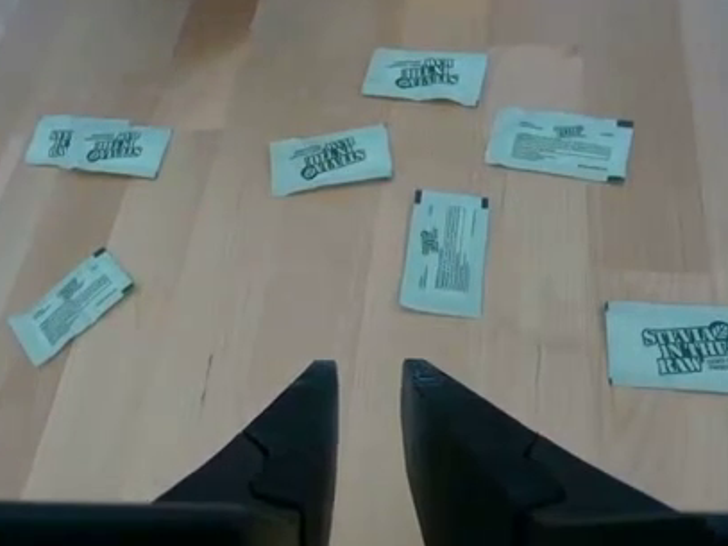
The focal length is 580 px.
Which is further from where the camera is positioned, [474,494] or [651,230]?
[651,230]

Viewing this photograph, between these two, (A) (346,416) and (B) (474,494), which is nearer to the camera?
(B) (474,494)

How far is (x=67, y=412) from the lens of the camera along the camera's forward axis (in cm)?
25.5

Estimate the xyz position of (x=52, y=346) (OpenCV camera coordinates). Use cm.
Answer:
(-15.5, 3.6, 27.1)

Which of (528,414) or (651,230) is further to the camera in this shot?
(651,230)

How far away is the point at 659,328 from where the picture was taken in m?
0.248

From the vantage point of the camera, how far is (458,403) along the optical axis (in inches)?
3.44

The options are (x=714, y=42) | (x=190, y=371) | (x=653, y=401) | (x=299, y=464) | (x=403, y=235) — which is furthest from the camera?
(x=714, y=42)

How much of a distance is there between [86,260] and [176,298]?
59 millimetres

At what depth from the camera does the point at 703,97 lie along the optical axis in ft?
0.976

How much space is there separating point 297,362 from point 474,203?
0.113m

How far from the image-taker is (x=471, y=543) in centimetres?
7.2

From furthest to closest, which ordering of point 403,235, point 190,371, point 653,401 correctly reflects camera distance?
point 403,235 → point 190,371 → point 653,401

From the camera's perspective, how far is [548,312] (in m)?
0.257

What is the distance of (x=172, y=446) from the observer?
0.802ft

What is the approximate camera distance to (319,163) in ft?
0.996

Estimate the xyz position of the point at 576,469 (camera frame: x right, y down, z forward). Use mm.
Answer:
(24, 22, 68)

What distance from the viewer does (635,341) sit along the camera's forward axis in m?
0.247

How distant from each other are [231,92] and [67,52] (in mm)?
132

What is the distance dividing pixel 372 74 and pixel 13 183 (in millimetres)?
220

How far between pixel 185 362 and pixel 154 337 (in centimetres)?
2.2

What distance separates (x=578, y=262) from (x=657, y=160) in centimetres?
6.5

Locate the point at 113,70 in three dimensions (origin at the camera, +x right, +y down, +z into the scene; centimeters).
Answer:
(-16.0, -12.9, 35.5)
